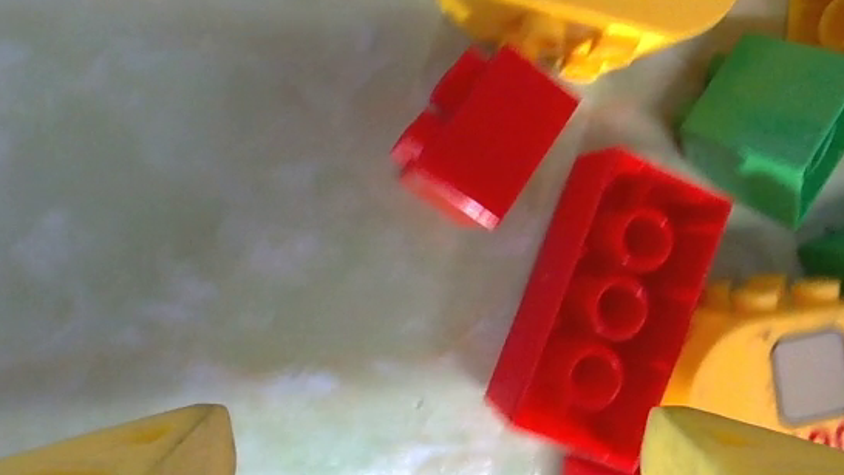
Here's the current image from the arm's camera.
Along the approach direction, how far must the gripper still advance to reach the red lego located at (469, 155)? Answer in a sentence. Measured along the approach axis, the fingertips are short of the red lego located at (469, 155) by 0.039 m.
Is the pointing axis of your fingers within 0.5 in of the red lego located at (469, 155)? No
